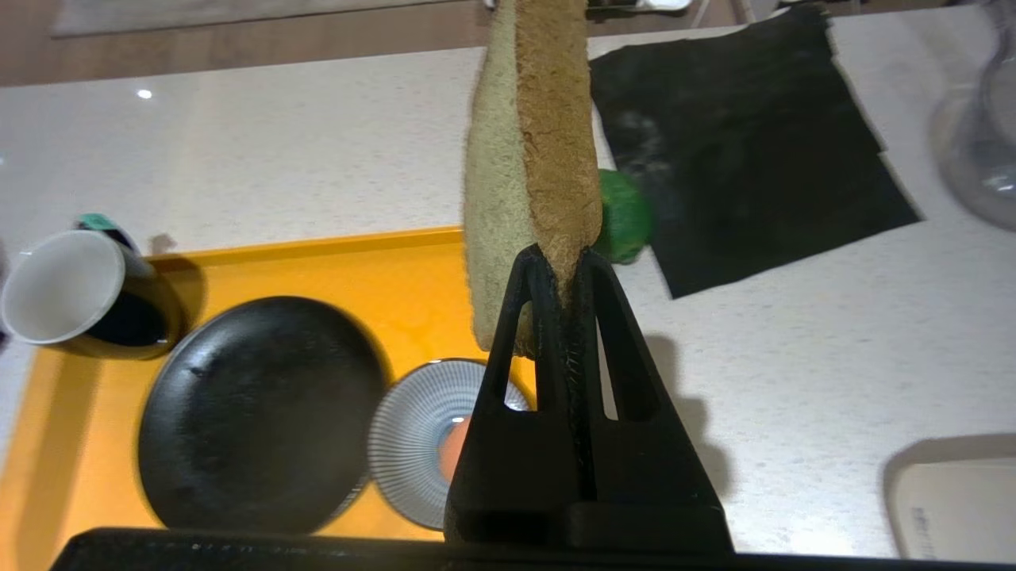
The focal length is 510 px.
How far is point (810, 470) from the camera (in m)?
0.399
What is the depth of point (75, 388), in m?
0.441
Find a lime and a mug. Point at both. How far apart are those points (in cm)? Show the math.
Lime: pixel (629, 216), depth: about 43.3 cm
Mug: pixel (72, 289), depth: about 41.2 cm
Gap across the image: about 46.2 cm
Depth gap = 43.3 - 41.2 = 2.1 cm
Total distance = sqrt(gap across the image^2 + depth gap^2) = sqrt(46.2^2 + 2.1^2) = 46.2 cm
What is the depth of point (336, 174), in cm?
52.2
